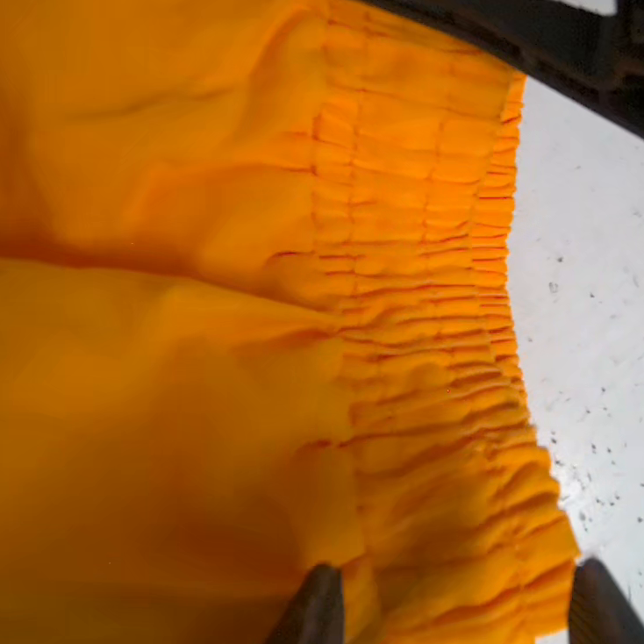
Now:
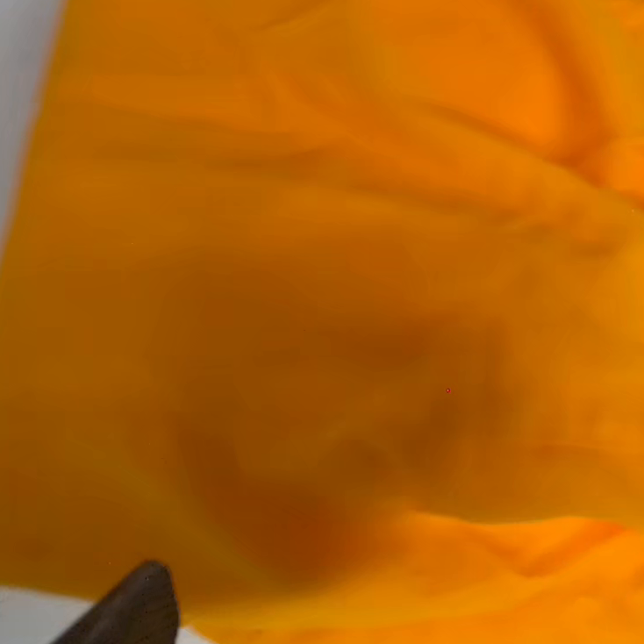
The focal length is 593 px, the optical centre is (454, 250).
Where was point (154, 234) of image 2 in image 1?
out of view
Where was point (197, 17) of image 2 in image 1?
out of view
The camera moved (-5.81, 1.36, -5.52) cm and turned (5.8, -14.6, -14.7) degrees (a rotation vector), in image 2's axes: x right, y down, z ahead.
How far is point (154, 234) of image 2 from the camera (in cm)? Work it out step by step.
In image 1: out of view, so can't triangulate
Estimated depth: about 15.7 cm
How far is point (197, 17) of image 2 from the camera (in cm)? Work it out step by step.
In image 1: out of view, so can't triangulate
Estimated depth: about 17.3 cm
